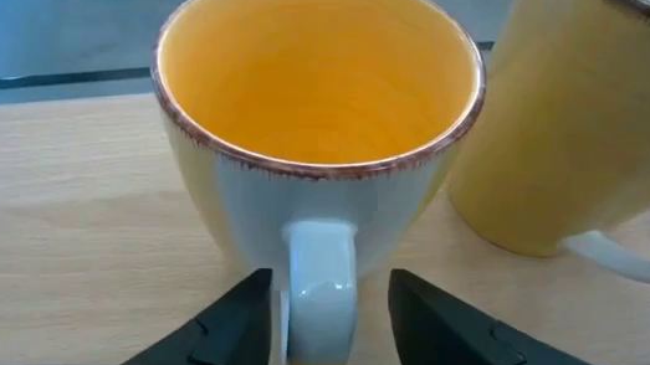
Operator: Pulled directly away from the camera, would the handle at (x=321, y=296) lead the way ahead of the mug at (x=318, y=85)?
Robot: no
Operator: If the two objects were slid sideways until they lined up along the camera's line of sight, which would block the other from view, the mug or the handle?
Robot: the handle
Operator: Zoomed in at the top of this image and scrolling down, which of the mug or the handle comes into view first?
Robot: the mug
